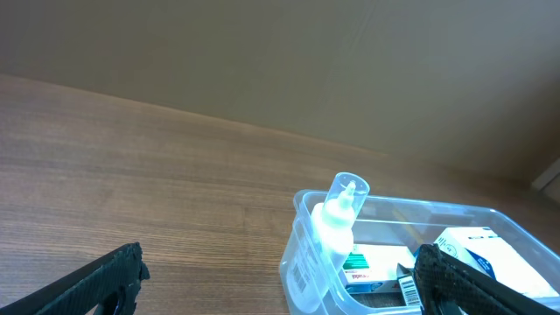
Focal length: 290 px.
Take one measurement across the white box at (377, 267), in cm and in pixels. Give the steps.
Physical size ≈ 5.6 cm
Opposite edges: (377, 245), (377, 292)
Size in pixels = 292 − 245 = 47 px
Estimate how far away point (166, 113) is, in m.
0.555
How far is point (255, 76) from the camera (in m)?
0.574
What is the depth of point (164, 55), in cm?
52.6
